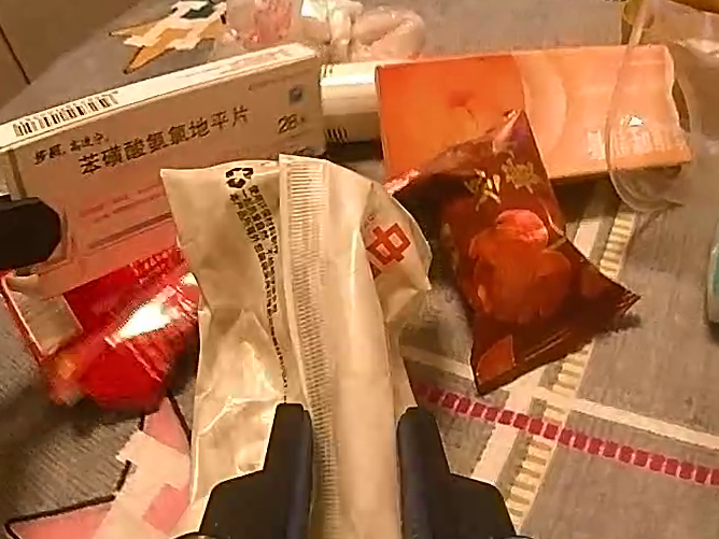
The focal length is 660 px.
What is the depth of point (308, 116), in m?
0.214
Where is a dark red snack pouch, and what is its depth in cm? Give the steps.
Position in the image: (485, 201)
Edge pixels: (450, 149), (564, 355)
Apparent span = √((564 - 450)² + (355 - 149)²) = 235 px
Actual span ≈ 6.4 cm
Distance = focal length × actual span / apparent span = 660 × 6.4 / 235 = 18.0 cm
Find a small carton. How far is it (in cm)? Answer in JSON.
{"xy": [90, 157], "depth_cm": 17.8}
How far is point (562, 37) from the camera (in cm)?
28.2
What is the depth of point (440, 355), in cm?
18.0
